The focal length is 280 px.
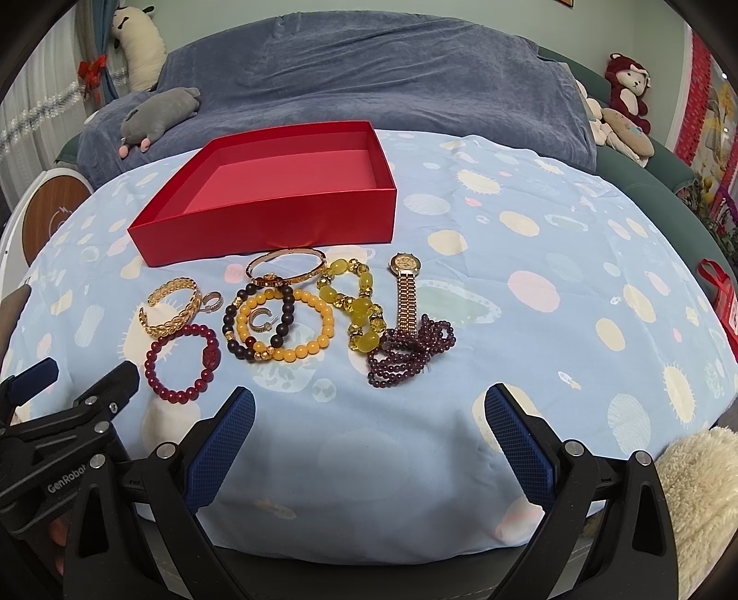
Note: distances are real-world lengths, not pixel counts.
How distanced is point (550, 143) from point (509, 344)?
1099 millimetres

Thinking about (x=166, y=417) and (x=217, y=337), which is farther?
(x=217, y=337)

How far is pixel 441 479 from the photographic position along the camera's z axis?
12.2 cm

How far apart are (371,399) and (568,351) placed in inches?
5.67

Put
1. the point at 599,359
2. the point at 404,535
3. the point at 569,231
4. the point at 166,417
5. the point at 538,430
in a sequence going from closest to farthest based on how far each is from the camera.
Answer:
the point at 538,430
the point at 404,535
the point at 166,417
the point at 599,359
the point at 569,231

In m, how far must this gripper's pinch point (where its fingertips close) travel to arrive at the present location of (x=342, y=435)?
0.033

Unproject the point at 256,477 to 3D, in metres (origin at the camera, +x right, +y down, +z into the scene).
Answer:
(-0.058, 0.085, 0.119)

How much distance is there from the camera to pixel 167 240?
0.201 m

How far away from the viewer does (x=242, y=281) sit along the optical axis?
8.08 inches

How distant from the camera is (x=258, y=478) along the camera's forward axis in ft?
0.391

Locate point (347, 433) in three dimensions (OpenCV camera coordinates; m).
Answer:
(-0.012, 0.063, 0.138)

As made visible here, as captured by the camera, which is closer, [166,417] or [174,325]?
[166,417]

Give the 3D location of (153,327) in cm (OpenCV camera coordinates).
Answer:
(-16.2, 1.3, 17.0)

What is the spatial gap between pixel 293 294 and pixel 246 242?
71 millimetres

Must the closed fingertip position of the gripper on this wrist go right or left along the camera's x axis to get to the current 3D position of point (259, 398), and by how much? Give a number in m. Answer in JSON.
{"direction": "left", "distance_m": 0.064}

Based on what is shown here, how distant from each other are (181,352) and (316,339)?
0.321 feet

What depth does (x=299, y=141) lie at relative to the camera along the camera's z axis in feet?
1.194

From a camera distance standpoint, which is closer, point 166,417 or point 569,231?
point 166,417

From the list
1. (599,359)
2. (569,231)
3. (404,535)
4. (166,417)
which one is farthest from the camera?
(569,231)

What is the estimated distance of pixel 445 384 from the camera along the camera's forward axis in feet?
0.512

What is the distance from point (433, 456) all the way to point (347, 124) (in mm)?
418

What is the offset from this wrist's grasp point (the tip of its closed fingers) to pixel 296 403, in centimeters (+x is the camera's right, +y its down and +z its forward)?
(-4.2, 1.4, 1.9)

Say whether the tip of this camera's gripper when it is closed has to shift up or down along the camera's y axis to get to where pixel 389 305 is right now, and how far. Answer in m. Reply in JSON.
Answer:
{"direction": "up", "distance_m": 0.040}

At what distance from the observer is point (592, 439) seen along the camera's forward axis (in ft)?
0.413

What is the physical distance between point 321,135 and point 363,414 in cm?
38.7

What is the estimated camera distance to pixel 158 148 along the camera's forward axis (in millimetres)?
747

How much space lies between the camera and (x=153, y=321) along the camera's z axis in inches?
7.09
